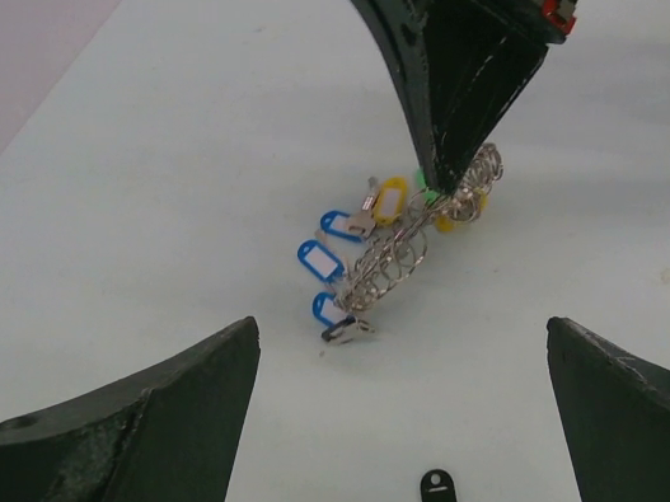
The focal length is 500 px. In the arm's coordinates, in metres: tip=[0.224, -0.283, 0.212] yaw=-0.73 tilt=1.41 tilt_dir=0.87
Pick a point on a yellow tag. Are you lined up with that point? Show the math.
Yellow tag: pixel (392, 197)
Going straight down, the gripper lands at: (462, 450)
Error right in the picture: about -0.047 m
Error up in the picture: about 0.207 m
Picture right, in the arm's axes = (cos(yaw), sin(yaw)) = (cos(-0.73), sin(-0.73)) = (0.745, -0.667)
Picture up, in the arm's axes = (-sin(yaw), cos(yaw)) = (0.667, 0.745)
Move = error right * picture right + error up * picture up = -0.047 * (0.745, -0.667) + 0.207 * (0.667, 0.745) = (0.103, 0.186) m
Target = tip + move = (0.224, -0.283) + (0.103, 0.186) = (0.327, -0.097) m
Distance to move = sqrt(0.103^2 + 0.186^2) = 0.213 m
Lined up (within 0.02 m)? 0.213 >= 0.02, so no
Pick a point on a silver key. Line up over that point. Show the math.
Silver key: pixel (360, 225)
Going straight down, the gripper lands at: (462, 450)
Error right in the picture: about -0.073 m
Error up in the picture: about 0.183 m
Picture right, in the arm's axes = (cos(yaw), sin(yaw)) = (cos(-0.73), sin(-0.73)) = (0.745, -0.667)
Picture up, in the arm's axes = (-sin(yaw), cos(yaw)) = (0.667, 0.745)
Move = error right * picture right + error up * picture up = -0.073 * (0.745, -0.667) + 0.183 * (0.667, 0.745) = (0.068, 0.185) m
Target = tip + move = (0.224, -0.283) + (0.068, 0.185) = (0.292, -0.098) m
Distance to move = sqrt(0.068^2 + 0.185^2) = 0.197 m
Lined up before moving (within 0.02 m)? 0.197 >= 0.02, so no
